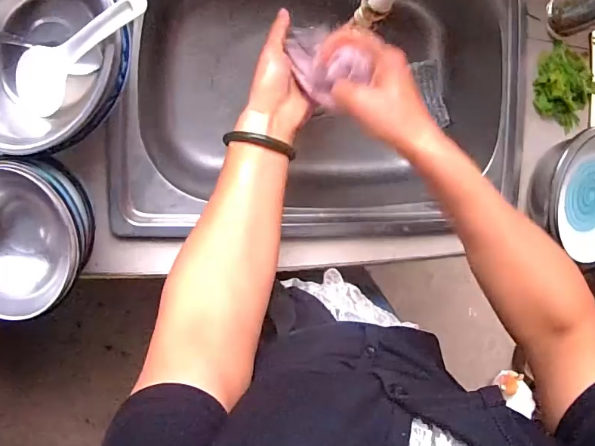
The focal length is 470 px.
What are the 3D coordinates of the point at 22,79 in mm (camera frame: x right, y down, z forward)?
(-264, -127, 369)

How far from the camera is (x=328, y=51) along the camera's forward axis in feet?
1.292

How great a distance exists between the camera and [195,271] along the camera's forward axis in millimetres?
370

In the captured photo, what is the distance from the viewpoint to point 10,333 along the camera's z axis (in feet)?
3.780

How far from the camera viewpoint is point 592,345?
1.011 ft

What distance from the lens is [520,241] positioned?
13.71 inches

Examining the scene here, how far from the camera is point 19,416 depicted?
1.302 metres

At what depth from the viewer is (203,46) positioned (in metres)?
0.621

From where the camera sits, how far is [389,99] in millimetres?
365

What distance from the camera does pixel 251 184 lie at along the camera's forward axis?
40.6cm
